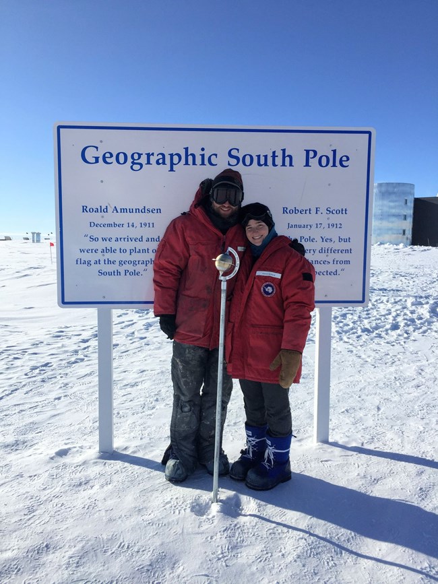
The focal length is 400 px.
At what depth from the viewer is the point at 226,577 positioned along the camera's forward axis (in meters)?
1.75

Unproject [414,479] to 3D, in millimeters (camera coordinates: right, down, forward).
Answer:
(1210, 1158, 2498)

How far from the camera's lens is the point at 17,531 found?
2025 mm

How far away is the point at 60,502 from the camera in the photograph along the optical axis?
226 centimetres

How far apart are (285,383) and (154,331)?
13.7ft

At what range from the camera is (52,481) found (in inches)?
96.7

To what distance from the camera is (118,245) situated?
278 centimetres

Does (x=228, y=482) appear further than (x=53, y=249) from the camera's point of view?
No

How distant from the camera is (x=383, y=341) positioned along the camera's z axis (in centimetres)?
555

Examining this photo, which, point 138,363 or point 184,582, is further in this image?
point 138,363

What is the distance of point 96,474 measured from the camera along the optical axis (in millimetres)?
2535

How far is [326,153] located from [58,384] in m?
3.32

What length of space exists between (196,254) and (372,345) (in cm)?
380

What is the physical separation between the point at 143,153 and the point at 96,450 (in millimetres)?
2086

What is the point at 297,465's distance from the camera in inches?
105

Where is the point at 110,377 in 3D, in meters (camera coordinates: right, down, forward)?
(-0.76, 0.60, 2.82)

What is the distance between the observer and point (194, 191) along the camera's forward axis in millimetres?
2793

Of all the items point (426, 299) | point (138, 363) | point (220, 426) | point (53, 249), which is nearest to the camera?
point (220, 426)

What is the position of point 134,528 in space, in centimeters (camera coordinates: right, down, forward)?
(-43, 120, 205)

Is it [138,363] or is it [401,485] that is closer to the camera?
[401,485]

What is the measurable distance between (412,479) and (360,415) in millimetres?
952

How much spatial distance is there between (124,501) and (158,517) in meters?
0.25

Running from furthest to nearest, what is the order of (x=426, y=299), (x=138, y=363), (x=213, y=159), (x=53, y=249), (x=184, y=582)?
(x=53, y=249), (x=426, y=299), (x=138, y=363), (x=213, y=159), (x=184, y=582)
